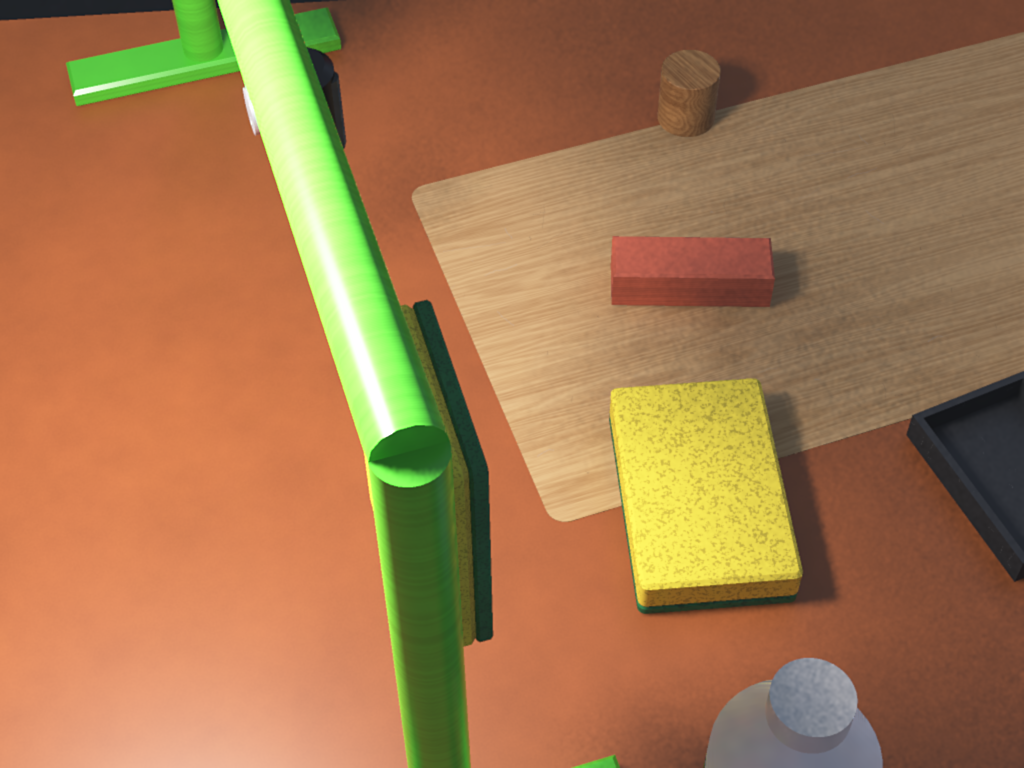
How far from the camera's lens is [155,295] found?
0.887 m

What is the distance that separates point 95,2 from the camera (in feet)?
7.083

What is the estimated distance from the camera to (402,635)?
0.530m

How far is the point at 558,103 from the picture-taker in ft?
3.198

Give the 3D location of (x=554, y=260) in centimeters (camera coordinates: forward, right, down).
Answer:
(90.0, 2.3, -6.7)

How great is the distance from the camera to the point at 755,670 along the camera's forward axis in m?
0.750

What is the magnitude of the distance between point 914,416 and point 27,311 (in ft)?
1.519

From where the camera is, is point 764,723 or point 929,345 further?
point 929,345

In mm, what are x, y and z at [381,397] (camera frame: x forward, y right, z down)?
(464, -37, 4)

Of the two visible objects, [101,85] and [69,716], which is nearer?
[69,716]

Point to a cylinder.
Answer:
(688, 93)

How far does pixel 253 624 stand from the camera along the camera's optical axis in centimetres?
76.6

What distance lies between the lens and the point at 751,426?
0.801 m

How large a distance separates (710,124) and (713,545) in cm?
29.8

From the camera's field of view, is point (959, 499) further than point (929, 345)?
No

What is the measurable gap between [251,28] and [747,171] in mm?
440

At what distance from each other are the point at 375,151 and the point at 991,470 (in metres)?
0.385

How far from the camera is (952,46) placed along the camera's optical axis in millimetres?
1003

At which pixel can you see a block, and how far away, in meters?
(691, 271), 0.860 meters
